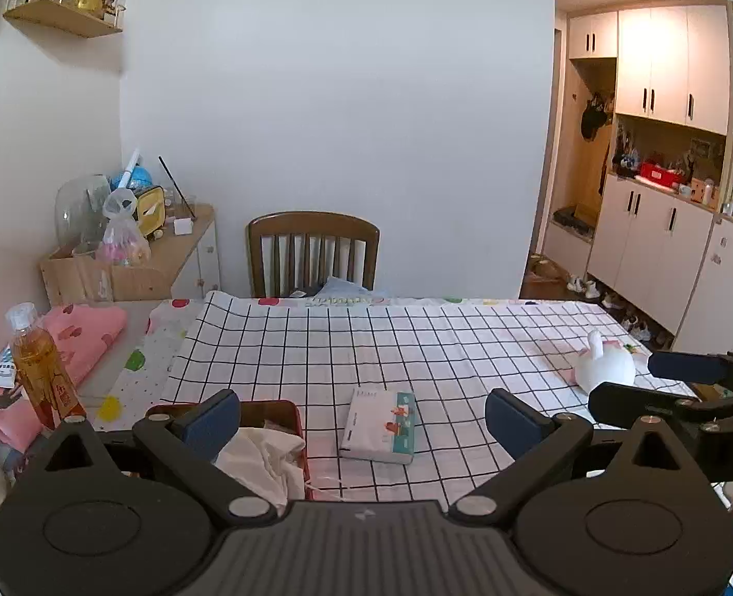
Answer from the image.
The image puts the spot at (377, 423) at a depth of 46 cm.
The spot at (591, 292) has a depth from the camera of 256 cm.
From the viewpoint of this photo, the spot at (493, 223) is 149 cm away.
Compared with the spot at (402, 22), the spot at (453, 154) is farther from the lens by 25 cm.
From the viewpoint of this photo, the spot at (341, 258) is 135 cm away.
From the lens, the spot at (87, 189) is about 70 cm away.
